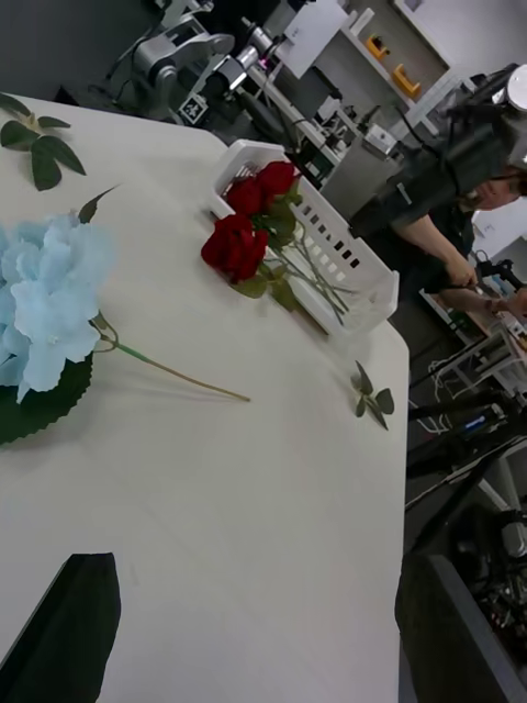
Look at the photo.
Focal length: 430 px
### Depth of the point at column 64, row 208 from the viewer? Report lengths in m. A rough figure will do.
0.46

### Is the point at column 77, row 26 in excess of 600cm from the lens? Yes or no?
No

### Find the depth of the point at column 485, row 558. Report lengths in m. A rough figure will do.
2.01

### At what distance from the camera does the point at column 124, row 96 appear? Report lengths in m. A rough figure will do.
2.21

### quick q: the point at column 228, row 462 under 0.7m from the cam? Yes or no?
Yes

